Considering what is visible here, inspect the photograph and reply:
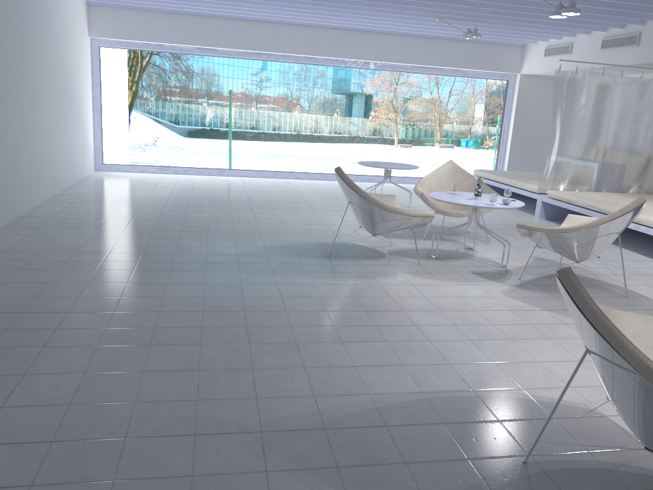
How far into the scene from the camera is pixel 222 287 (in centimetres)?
383

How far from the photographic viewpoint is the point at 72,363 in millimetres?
2625

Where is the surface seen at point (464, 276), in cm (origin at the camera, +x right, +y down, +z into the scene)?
(109, 25, 448)

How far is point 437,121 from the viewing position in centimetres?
1152

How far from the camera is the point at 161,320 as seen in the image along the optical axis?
3.19m

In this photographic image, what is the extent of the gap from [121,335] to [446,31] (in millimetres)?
7365

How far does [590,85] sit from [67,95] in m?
6.60

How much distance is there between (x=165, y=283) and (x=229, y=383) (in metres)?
1.49

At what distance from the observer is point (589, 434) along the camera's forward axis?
7.60 feet

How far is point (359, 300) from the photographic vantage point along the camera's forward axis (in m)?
3.75

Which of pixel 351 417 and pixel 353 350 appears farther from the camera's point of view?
pixel 353 350

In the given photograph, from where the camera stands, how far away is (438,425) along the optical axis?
2307 mm

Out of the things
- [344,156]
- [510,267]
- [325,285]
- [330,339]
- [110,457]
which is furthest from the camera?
[344,156]

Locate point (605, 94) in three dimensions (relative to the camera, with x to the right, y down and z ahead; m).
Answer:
(3.50, -1.89, 7.09)

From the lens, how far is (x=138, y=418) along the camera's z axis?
2.21 metres

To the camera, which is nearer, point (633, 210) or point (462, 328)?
point (462, 328)

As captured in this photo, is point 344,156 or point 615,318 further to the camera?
point 344,156

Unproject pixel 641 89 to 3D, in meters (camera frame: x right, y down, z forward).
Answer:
(3.99, -1.97, 7.18)

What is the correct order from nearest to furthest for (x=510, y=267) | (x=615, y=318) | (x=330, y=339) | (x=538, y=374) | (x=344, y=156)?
(x=615, y=318) → (x=538, y=374) → (x=330, y=339) → (x=510, y=267) → (x=344, y=156)

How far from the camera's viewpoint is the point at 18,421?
7.03ft

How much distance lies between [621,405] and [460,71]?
8644 millimetres

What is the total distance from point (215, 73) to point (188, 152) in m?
1.56

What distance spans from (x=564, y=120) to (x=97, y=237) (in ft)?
18.3
